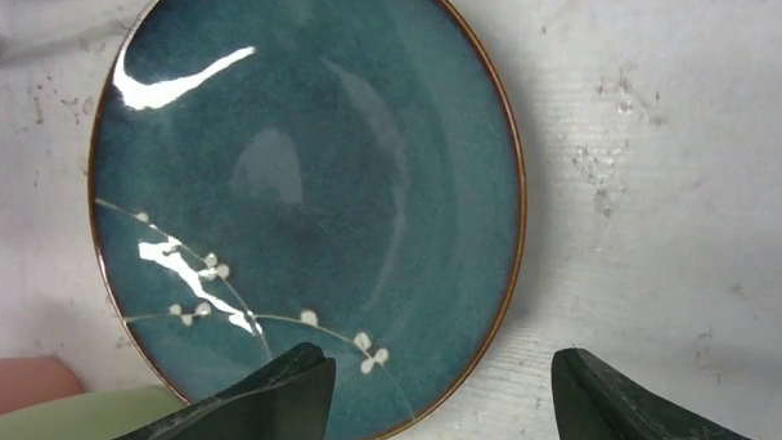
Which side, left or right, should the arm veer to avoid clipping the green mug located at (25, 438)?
Right
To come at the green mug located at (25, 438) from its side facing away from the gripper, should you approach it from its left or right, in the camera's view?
Left
